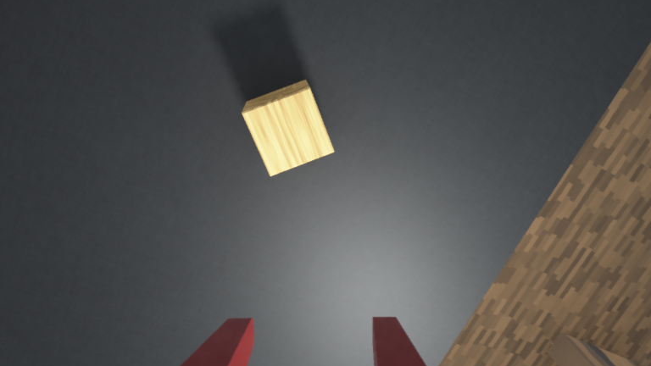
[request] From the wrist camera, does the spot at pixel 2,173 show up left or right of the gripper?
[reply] left
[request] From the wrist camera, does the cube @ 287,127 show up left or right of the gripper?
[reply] left
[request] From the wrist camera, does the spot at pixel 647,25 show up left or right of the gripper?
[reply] right
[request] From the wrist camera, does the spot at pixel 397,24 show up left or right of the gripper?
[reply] right
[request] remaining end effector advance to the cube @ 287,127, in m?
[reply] 0.215
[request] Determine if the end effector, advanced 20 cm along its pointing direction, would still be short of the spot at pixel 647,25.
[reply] yes
